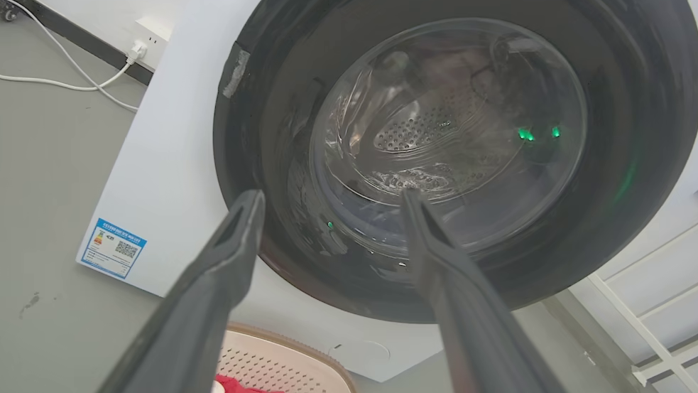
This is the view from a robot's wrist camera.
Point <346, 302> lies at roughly 504 millimeters from the camera.
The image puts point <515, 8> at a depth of 302 millimeters.
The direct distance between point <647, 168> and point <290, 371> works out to 546 millimeters.
